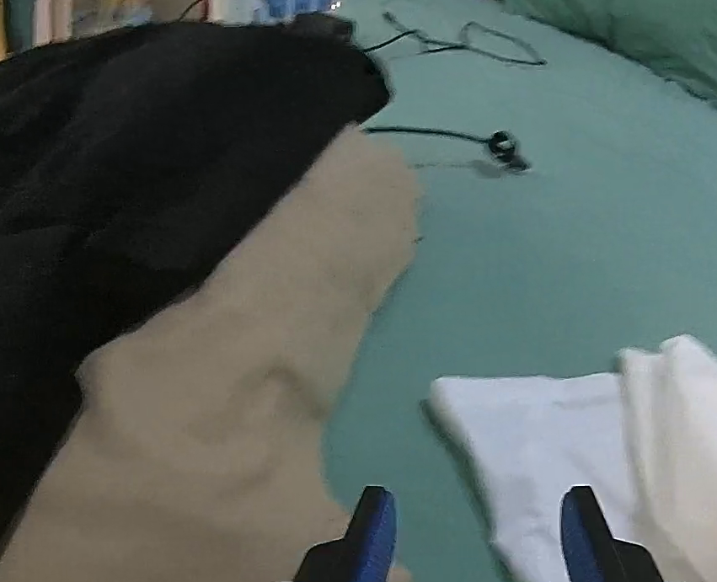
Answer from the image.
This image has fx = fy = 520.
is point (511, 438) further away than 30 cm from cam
no
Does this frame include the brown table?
no
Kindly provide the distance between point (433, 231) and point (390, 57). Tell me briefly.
Roughly 34.1 cm in a straight line.
